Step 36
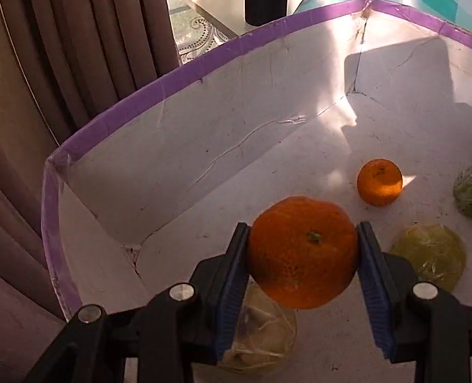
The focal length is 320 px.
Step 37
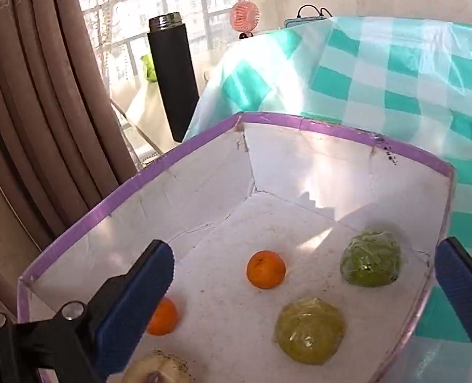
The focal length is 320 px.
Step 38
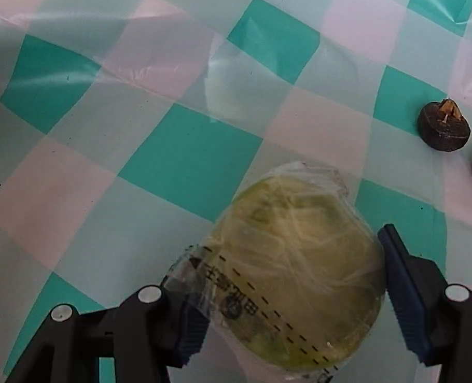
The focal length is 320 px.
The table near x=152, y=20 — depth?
16.2 centimetres.
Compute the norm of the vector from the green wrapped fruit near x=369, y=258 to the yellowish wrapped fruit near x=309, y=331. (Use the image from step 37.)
8.7 centimetres.
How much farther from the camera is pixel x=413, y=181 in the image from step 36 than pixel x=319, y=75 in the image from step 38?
5.0 centimetres.
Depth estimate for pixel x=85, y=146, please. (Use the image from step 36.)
17.1 centimetres.
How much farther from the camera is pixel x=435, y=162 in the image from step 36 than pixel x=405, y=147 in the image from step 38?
7.8 centimetres.
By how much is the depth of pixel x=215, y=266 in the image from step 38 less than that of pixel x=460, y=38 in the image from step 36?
12.1 centimetres.
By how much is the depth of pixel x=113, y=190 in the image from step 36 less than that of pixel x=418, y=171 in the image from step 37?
3.9 centimetres.
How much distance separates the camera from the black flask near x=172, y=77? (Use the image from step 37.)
48.4 centimetres.
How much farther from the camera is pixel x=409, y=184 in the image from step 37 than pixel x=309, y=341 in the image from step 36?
6.8 centimetres.
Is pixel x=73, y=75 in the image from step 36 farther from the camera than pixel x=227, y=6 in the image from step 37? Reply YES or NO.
NO.
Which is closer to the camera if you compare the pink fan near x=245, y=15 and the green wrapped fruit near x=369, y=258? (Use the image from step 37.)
The green wrapped fruit.
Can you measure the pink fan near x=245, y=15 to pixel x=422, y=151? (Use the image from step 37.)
70.9 centimetres.
